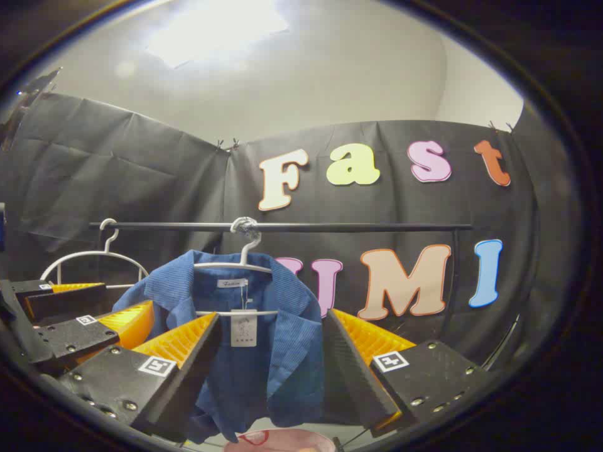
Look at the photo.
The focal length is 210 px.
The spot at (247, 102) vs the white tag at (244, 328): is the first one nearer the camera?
no

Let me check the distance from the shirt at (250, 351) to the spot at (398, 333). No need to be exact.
59 centimeters

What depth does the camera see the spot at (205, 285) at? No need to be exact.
28 centimeters

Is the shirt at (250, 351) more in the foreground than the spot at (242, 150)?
yes

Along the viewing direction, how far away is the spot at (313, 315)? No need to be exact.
35 centimeters

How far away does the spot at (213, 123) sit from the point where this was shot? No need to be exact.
123 centimeters

